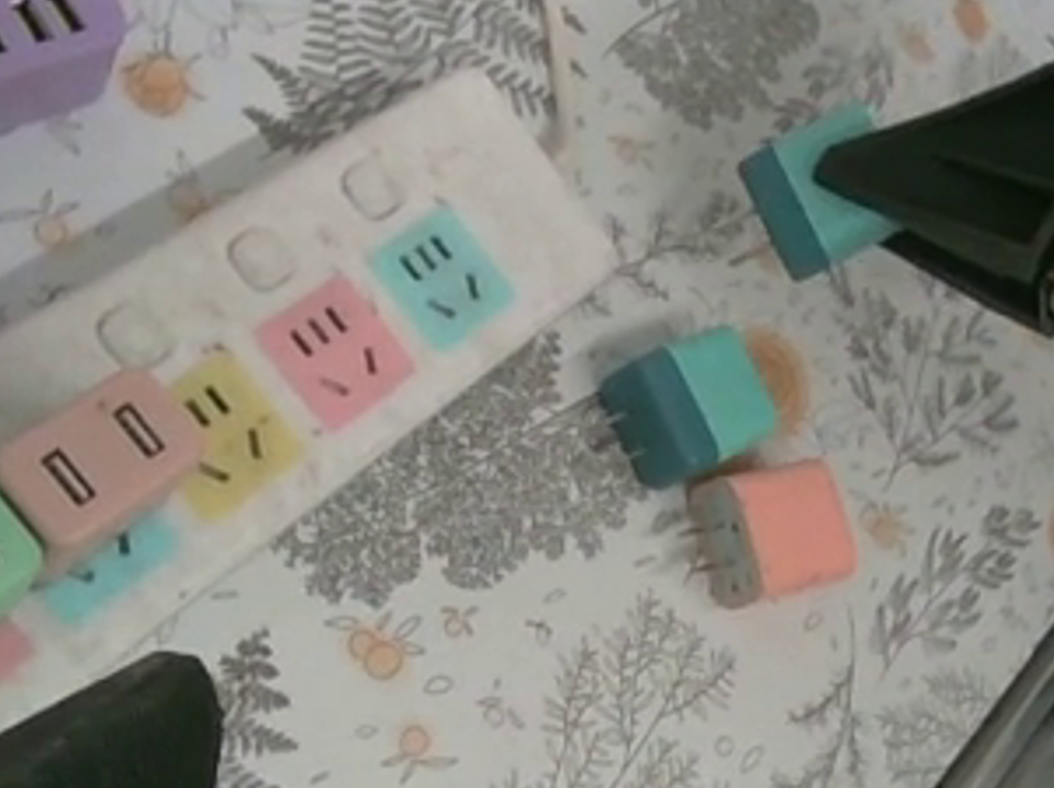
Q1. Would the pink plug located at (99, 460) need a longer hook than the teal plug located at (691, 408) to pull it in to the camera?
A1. no

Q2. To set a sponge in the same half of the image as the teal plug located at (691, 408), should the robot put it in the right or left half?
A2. right

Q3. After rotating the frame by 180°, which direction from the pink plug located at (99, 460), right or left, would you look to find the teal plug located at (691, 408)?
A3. left

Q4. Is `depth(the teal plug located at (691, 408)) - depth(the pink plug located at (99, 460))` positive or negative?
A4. positive

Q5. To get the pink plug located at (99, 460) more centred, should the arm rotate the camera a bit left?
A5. yes

